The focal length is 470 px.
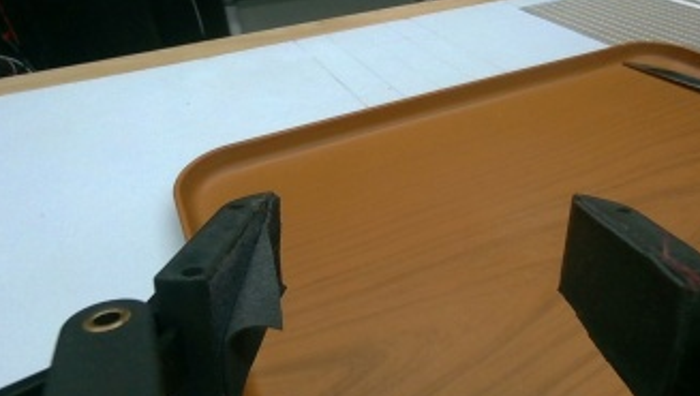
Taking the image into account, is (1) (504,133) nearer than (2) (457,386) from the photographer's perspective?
No

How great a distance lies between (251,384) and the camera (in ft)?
0.525

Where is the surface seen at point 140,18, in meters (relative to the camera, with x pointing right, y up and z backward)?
(-0.650, 0.560, -1.487)

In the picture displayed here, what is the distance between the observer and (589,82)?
32.5 centimetres

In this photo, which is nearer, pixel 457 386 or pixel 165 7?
pixel 457 386

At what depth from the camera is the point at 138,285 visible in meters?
0.207

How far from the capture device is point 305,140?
0.274 m

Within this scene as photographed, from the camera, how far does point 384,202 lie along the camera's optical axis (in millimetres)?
235

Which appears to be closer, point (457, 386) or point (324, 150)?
point (457, 386)

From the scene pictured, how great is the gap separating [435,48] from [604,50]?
0.438 feet

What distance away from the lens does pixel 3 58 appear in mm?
1457

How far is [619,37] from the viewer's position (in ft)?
1.309

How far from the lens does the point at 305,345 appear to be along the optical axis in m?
0.172

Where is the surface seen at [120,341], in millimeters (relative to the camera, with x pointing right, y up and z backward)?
(-32, -20, -66)

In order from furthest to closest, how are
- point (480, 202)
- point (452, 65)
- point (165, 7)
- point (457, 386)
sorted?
1. point (165, 7)
2. point (452, 65)
3. point (480, 202)
4. point (457, 386)

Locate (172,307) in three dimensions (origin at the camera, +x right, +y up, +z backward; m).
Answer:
(-0.027, -0.017, -0.072)

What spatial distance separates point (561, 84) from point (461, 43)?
0.366 ft

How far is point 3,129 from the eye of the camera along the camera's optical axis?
32.8cm

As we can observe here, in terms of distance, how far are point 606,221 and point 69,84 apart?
409 mm

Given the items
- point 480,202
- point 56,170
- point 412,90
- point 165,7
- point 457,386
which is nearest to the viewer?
point 457,386

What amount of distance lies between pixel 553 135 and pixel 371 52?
0.185m

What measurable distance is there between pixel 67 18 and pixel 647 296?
179.7 centimetres

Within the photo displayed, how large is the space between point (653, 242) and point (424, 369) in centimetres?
10.5
